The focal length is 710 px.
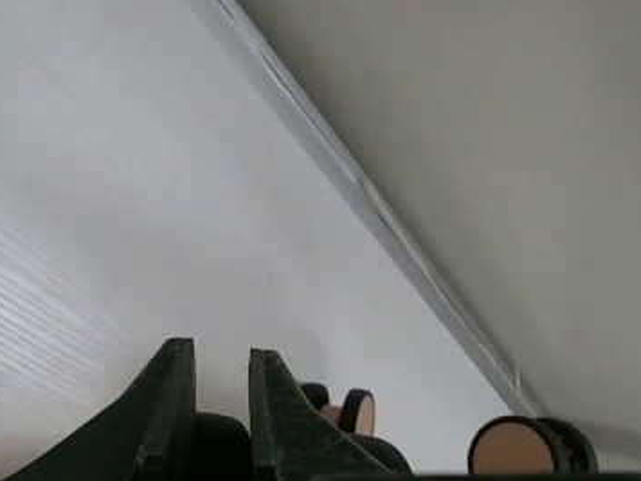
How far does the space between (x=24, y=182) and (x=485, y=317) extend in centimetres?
58.0

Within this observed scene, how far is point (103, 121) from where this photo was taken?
0.384 m

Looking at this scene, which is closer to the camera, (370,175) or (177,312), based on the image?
(177,312)

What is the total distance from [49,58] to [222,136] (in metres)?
0.131

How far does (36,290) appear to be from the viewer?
34.7 centimetres

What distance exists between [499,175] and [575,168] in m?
0.059

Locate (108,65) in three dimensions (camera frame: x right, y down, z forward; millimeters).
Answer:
(-118, -97, 388)

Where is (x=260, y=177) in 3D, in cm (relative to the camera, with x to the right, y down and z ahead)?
(-4.3, -4.3, 49.2)

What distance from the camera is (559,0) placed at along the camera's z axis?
1.448ft

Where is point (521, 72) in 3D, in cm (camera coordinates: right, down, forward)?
(13.4, -11.2, 49.6)

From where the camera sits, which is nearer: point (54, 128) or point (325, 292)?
point (54, 128)

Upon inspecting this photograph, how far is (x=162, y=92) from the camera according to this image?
1.377ft

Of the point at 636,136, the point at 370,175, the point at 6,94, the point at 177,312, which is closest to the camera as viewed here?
the point at 6,94

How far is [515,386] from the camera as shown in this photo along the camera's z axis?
2.905 ft

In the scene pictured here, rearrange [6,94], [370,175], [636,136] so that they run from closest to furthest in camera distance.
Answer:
[6,94] < [636,136] < [370,175]

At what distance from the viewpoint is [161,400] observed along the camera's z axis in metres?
0.105

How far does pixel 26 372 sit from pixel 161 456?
0.290 metres

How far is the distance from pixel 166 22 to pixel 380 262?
28.8 centimetres

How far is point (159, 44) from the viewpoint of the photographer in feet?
1.373

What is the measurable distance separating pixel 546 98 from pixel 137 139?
284 mm

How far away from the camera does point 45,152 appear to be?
35.3cm

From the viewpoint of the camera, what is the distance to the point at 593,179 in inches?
22.27

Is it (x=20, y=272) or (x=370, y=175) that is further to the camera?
(x=370, y=175)
